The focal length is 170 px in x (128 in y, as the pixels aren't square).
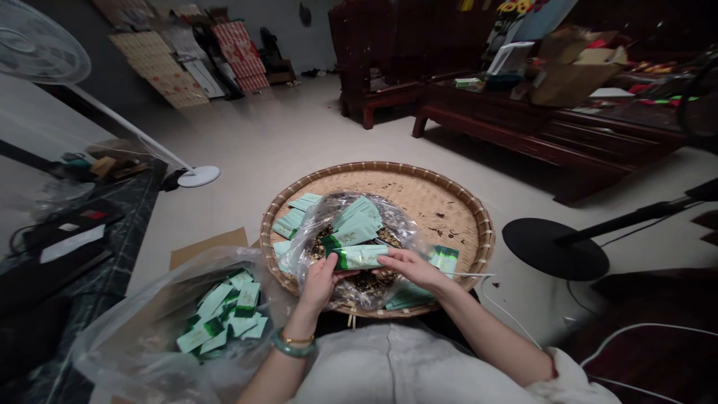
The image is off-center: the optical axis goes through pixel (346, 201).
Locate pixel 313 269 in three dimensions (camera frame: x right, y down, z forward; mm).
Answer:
(-60, 162, 314)

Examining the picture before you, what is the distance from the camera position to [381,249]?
321 millimetres

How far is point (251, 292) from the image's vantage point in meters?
0.524

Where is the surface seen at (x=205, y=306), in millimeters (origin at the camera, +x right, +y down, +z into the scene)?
(-466, 460, 577)

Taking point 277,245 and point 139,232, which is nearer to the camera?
point 277,245

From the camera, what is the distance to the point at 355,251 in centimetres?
32.2

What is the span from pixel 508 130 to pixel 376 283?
4.713ft

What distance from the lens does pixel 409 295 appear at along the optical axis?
36.9 centimetres

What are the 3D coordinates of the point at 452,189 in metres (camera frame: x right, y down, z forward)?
(0.365, -0.057, 0.606)

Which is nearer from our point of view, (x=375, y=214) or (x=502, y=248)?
(x=375, y=214)

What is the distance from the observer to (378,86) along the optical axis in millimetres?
1657

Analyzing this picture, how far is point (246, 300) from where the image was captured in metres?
0.517

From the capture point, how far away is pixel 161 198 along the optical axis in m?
1.475

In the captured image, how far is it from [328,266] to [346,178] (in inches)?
21.73

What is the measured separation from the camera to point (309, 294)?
28.7 cm

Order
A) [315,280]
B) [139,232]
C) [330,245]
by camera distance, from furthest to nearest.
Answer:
[139,232], [330,245], [315,280]

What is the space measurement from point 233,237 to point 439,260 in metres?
0.756

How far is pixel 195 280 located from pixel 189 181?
137.3 centimetres

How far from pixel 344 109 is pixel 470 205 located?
231.3 centimetres

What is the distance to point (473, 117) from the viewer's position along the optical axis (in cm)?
120.7

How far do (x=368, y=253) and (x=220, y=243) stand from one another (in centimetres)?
66.2

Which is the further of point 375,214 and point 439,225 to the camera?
point 439,225

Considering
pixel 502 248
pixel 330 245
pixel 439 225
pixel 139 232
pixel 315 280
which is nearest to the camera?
pixel 315 280
